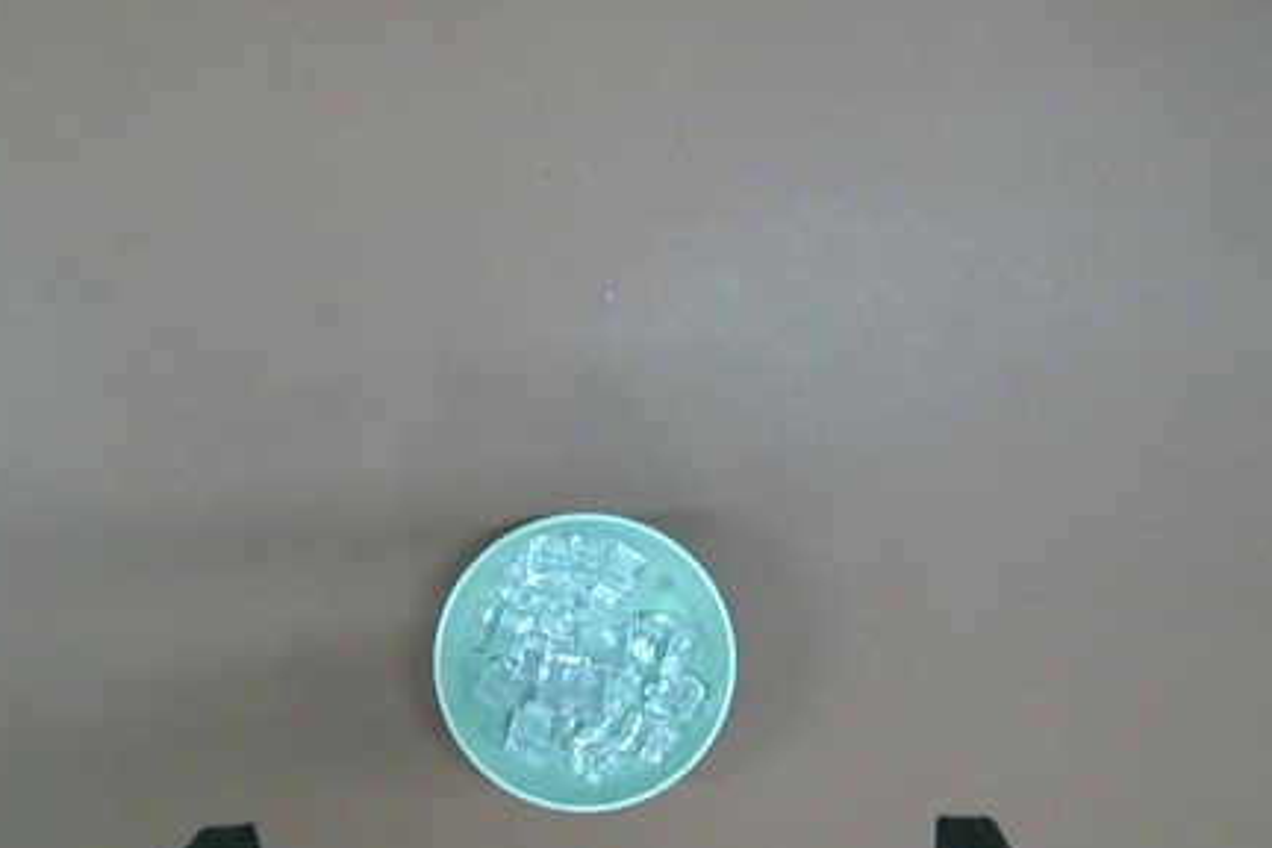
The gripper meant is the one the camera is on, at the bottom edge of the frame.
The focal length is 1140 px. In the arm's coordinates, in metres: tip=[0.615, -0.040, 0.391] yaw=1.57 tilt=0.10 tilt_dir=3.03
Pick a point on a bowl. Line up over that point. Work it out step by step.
Bowl: at (678, 584)
Where the gripper would land: (636, 544)
Offset right in the image ≈ 0.019 m
Offset up in the image ≈ -0.022 m
Image right, in the arm's axes = (cos(yaw), sin(yaw)) = (cos(1.57), sin(1.57)) = (0.001, 1.000)
Image up, in the arm's axes = (-sin(yaw), cos(yaw)) = (-1.000, 0.001)
Move = offset right × image right + offset up × image up = 0.019 × (0.001, 1.000) + (-0.022) × (-1.000, 0.001) = (0.022, 0.019) m
Goal = tip + move = (0.615, -0.040) + (0.022, 0.019) = (0.637, -0.021) m
Length of the move = √(0.022² + 0.019²) = 0.029 m
Lined up before moving (within 0.02 m)? 0.029 ≥ 0.02, so no
